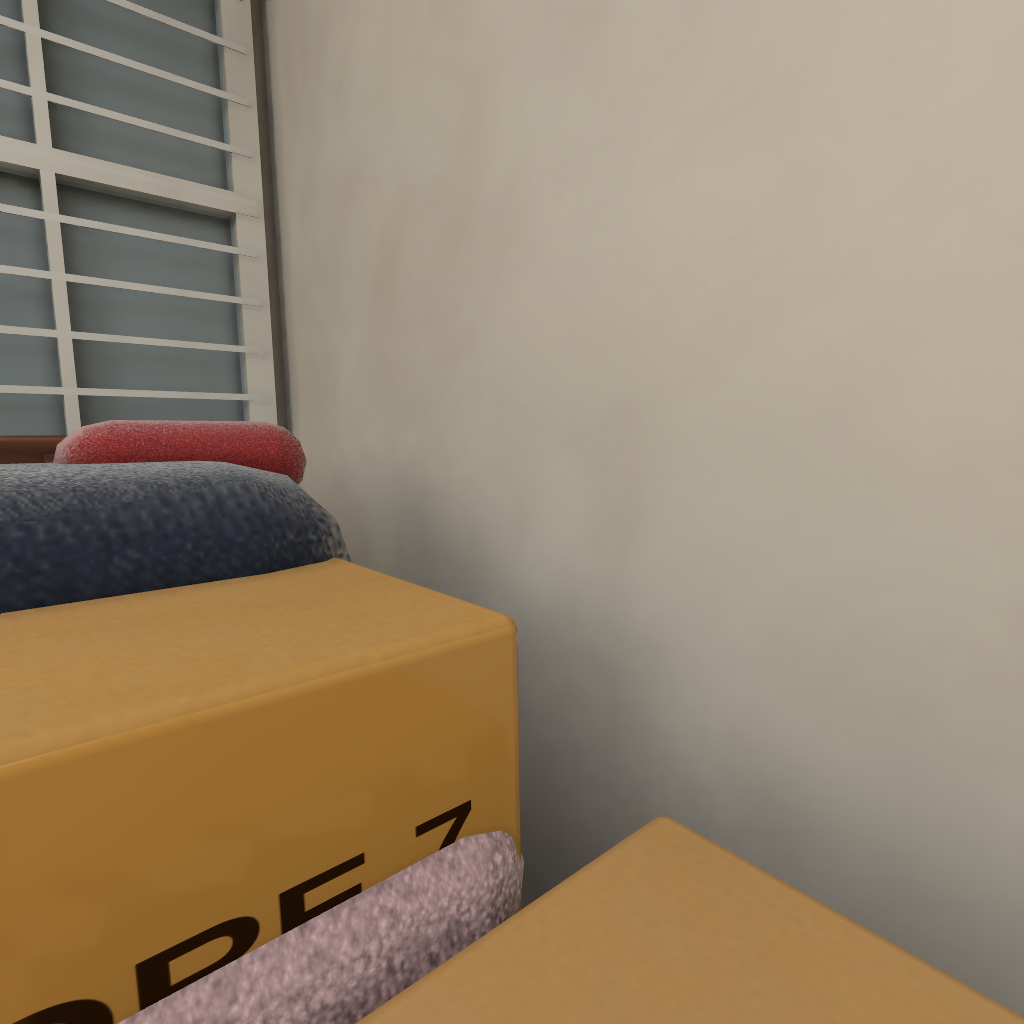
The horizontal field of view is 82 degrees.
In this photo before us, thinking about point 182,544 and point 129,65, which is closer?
point 182,544

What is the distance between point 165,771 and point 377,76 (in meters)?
1.295

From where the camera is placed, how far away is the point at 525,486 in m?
0.898

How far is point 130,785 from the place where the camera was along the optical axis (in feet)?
0.827

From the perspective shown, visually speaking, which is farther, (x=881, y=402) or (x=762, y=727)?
(x=762, y=727)

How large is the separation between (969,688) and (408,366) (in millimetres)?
971

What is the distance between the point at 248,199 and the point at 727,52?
1319mm

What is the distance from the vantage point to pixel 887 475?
0.519 metres

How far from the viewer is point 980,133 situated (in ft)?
1.476

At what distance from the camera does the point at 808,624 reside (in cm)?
58.4

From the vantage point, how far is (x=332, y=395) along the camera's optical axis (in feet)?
4.658

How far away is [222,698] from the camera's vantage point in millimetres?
277

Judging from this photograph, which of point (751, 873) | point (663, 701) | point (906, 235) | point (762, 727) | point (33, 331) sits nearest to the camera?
point (751, 873)

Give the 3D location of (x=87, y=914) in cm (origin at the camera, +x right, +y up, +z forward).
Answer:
(-17.9, -16.9, 24.6)

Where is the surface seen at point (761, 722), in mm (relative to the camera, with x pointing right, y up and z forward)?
(270, -228, 633)

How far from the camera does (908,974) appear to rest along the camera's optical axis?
0.838 feet

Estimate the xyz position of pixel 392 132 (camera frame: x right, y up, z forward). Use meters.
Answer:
(-0.226, 0.717, 1.103)

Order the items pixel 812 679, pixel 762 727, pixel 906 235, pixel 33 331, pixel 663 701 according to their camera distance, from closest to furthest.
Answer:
pixel 906 235 < pixel 812 679 < pixel 762 727 < pixel 663 701 < pixel 33 331

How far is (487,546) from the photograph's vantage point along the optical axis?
0.988 metres

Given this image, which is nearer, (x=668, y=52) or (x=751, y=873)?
(x=751, y=873)

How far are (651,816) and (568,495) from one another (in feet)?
1.439

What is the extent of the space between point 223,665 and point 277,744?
0.173 feet

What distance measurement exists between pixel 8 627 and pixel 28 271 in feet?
4.106
